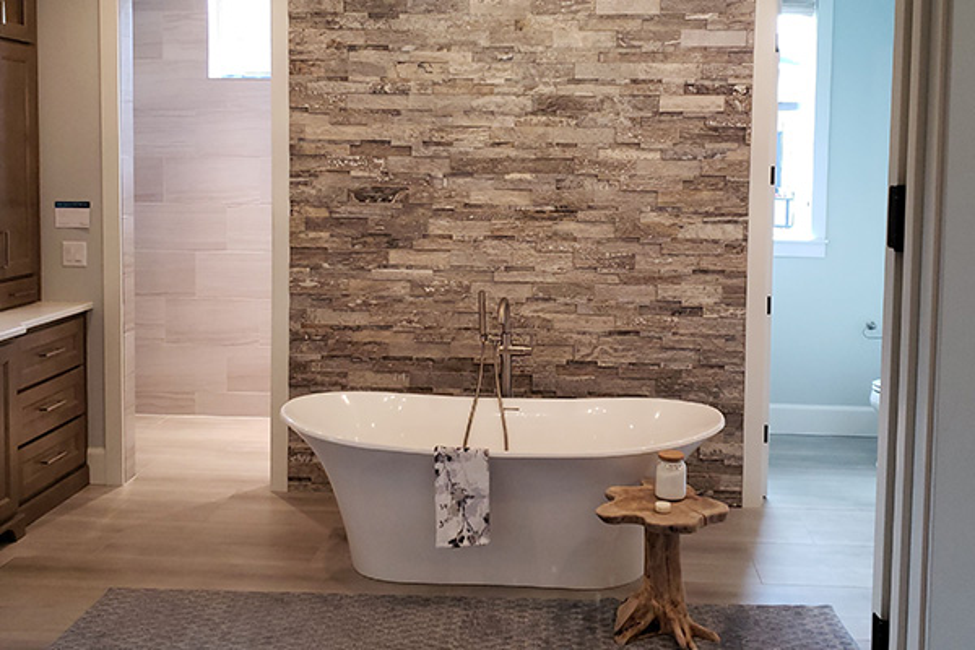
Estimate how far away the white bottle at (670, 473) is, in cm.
353.5
